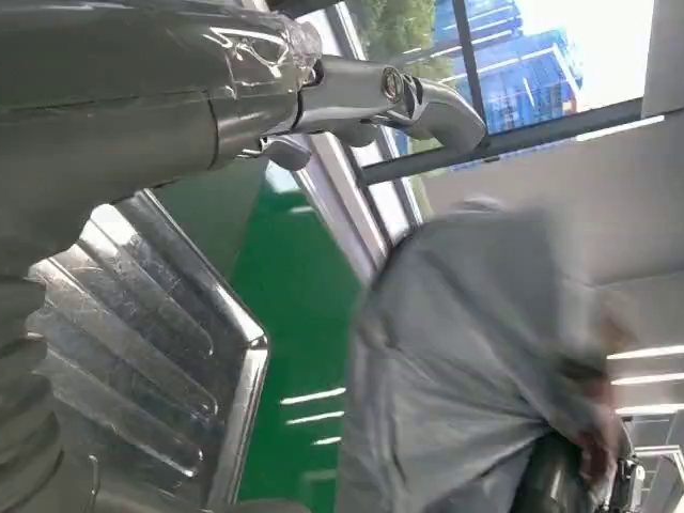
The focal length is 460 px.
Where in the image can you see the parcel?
(466,363)

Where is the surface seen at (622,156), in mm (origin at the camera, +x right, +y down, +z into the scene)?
(1600, -570, 2533)

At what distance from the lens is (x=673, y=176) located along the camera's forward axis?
254.8cm

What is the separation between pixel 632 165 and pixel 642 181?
0.431 ft

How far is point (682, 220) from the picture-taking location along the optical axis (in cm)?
270.4

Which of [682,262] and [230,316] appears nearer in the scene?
[230,316]

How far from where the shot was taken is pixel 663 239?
2.814 m

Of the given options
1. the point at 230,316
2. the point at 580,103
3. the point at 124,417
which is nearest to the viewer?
the point at 124,417

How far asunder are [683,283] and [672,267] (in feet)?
0.420

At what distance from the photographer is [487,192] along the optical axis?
9.375 ft

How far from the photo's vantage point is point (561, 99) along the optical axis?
8.431 ft

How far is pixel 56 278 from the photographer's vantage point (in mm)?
288

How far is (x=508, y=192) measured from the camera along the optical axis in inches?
111.28

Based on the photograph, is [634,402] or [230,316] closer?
[230,316]

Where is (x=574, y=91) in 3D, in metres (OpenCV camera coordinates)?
(1.316, -0.935, 2.527)

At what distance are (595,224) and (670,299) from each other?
73.5cm

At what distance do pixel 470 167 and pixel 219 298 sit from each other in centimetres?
259.1

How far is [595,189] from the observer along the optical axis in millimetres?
2695
